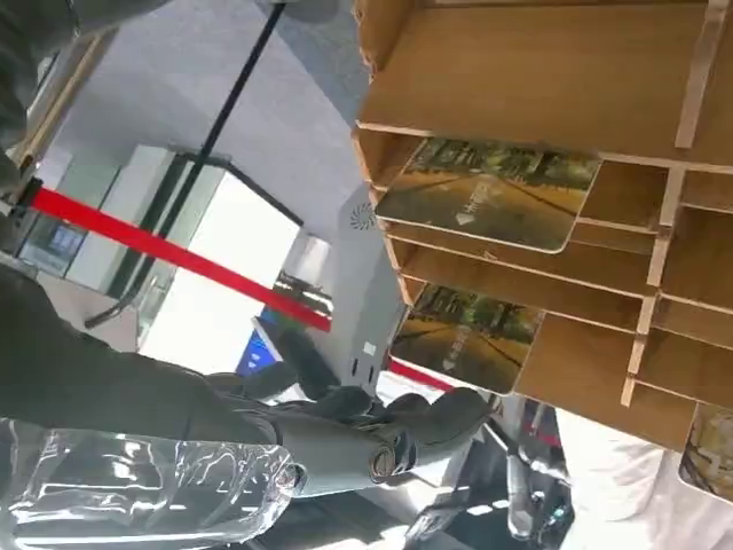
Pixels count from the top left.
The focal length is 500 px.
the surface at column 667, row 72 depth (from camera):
0.115m
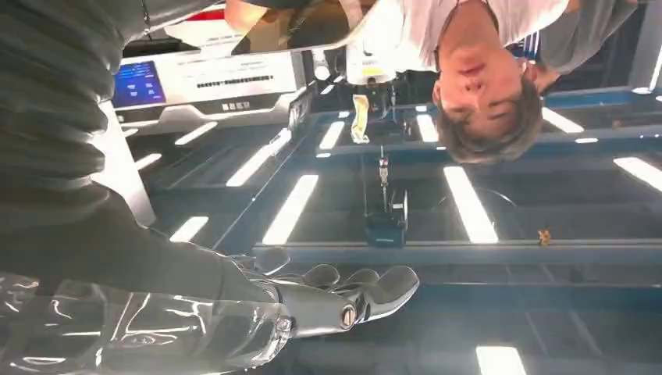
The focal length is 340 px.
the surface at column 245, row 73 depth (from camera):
5.751m
